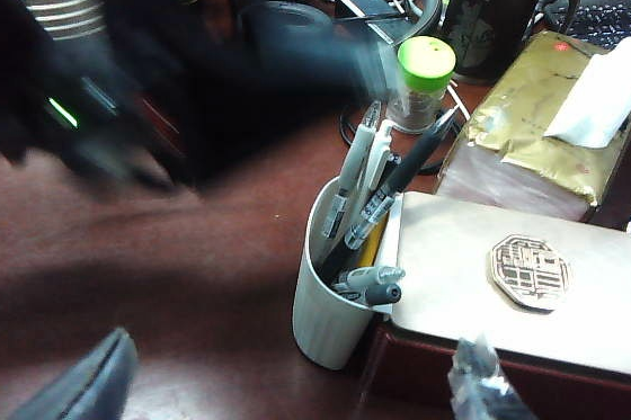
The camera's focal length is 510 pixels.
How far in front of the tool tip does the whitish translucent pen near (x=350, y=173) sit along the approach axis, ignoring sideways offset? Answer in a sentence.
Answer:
Measured along the approach axis, the fingertips are short of the whitish translucent pen near (x=350, y=173) by 18.4 cm.
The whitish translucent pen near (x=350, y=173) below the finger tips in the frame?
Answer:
No.
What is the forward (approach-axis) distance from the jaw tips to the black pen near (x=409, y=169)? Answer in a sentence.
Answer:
In the gripper's forward direction, the gap from the tips to the black pen near (x=409, y=169) measures 17.5 cm.
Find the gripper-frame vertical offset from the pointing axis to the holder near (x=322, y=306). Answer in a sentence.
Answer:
The up/down move of the end effector in its own frame that lines it up with the holder near (x=322, y=306) is 13.8 cm down.
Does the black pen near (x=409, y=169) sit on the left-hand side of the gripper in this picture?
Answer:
no
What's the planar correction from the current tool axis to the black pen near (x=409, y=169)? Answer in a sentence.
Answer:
To line the gripper up with the black pen near (x=409, y=169) in its own frame, it should move 4.5 cm right and 7.7 cm down.
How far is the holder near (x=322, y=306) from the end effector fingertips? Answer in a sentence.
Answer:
The distance separating the holder near (x=322, y=306) from the fingertips is 19.0 cm.
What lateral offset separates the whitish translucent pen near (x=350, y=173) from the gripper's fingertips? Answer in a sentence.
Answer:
To line the gripper up with the whitish translucent pen near (x=350, y=173), it needs to move 1.2 cm right.
